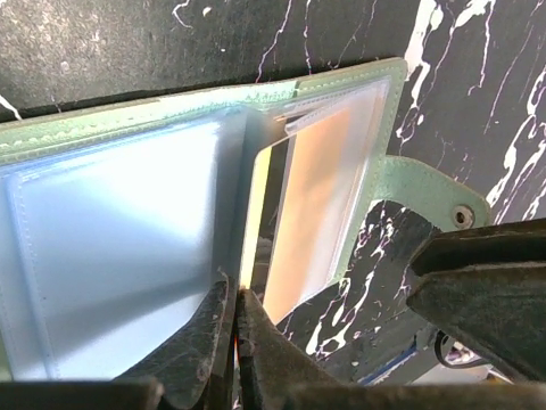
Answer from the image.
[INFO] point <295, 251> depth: 18.6 centimeters
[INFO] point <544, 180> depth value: 39.2 centimeters
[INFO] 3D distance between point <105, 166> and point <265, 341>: 5.6 centimeters
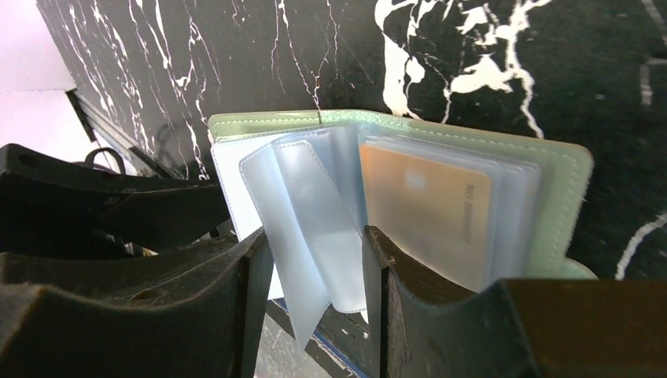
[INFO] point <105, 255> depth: 17.5 centimeters
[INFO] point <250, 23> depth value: 16.9 centimeters
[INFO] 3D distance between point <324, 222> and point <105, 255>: 11.8 centimeters
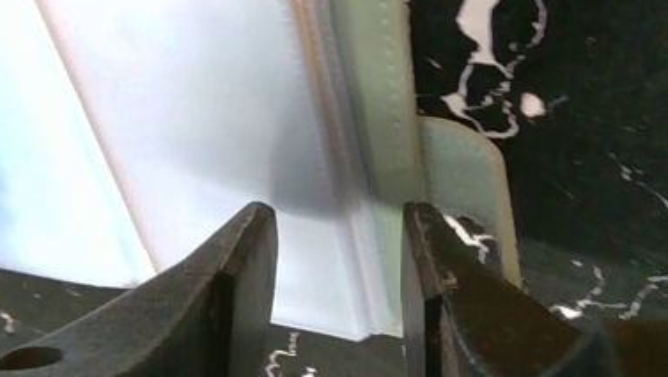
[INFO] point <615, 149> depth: 13.0 centimeters
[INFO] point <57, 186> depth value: 19.3 centimeters
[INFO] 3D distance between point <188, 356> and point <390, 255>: 8.0 centimeters
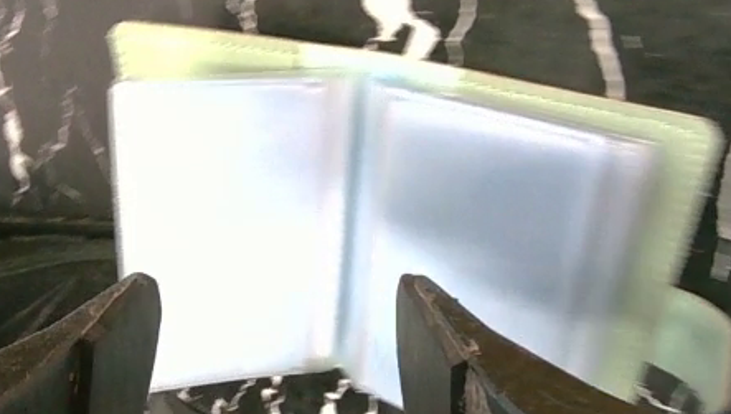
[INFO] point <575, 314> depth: 17.3 centimeters
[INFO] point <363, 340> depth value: 21.1 centimeters
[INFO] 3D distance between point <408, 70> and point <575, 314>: 7.3 centimeters
